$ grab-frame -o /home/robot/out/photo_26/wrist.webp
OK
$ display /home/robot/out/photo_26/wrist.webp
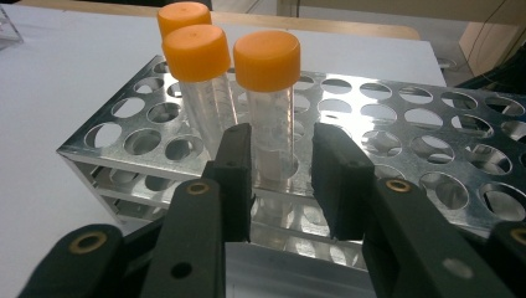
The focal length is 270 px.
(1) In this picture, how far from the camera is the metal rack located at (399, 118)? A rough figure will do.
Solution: 0.14 metres from the camera.
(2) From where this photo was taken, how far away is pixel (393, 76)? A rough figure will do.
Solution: Pixel (393, 76) sits about 0.31 metres away.
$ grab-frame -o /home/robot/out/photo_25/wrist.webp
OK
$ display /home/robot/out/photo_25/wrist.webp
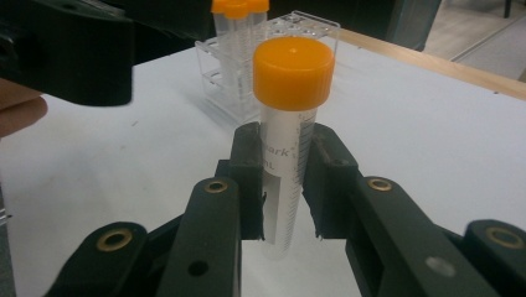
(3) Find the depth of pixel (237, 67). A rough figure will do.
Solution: I'd estimate 0.26 metres.
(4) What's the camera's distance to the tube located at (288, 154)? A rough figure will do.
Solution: Roughly 0.07 metres.
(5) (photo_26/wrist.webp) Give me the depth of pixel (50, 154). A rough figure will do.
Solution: Approximately 0.23 metres.
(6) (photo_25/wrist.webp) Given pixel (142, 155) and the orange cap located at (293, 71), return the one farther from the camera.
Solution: Pixel (142, 155) is the farther one.
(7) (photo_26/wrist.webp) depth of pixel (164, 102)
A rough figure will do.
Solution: Approximately 0.16 metres.
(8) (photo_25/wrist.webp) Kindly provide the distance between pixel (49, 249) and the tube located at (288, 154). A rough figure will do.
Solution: Straight line: 0.22 metres.
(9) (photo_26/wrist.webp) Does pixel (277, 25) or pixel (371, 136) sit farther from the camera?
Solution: I think pixel (277, 25).
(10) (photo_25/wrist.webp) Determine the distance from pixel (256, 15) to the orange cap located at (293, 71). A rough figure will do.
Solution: Estimated: 0.23 metres.
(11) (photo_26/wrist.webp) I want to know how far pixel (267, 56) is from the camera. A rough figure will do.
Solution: I'd estimate 0.08 metres.
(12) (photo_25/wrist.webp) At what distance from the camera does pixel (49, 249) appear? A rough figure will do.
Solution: Close to 0.20 metres.
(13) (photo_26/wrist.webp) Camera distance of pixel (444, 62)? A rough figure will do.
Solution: It's about 1.63 metres away.
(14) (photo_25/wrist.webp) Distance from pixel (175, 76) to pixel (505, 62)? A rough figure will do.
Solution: Close to 2.33 metres.
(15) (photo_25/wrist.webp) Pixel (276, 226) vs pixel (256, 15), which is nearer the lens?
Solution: Closer: pixel (276, 226)
